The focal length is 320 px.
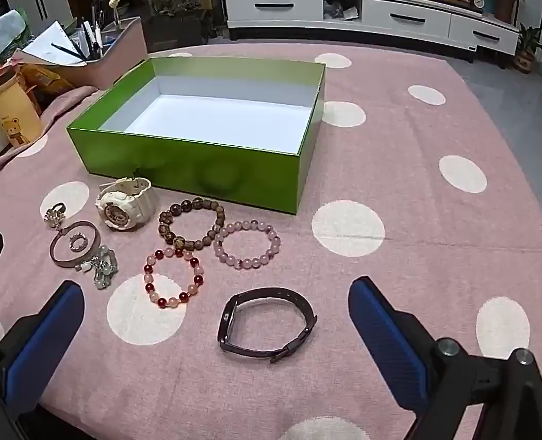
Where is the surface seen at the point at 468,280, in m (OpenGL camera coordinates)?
(0.193, -0.062, -0.261)

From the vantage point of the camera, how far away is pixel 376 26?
63.52 inches

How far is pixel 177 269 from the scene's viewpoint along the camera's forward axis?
0.277 meters

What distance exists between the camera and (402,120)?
0.424 metres

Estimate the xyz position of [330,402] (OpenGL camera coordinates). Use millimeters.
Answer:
(48, -134, -203)

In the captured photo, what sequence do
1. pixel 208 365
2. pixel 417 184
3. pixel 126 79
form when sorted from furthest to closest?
pixel 126 79, pixel 417 184, pixel 208 365

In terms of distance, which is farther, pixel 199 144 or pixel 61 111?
pixel 61 111

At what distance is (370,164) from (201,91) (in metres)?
0.282

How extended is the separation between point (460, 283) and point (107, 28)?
0.777 m

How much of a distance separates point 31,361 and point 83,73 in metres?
0.608

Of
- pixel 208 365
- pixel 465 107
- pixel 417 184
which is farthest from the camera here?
pixel 465 107

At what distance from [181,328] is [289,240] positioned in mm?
126

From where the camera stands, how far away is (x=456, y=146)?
388 millimetres

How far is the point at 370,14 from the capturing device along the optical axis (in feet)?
5.113

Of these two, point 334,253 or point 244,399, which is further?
point 334,253

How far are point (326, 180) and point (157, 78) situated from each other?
0.325 m

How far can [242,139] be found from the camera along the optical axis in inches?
15.43

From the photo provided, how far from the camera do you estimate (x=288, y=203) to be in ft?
1.002

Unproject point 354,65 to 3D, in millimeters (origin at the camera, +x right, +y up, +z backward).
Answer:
(170, 291, -547)

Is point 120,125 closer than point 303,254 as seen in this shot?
No

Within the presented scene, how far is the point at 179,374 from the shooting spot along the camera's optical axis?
0.216 metres

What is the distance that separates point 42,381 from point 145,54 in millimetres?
723

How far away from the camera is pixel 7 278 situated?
25.6 centimetres
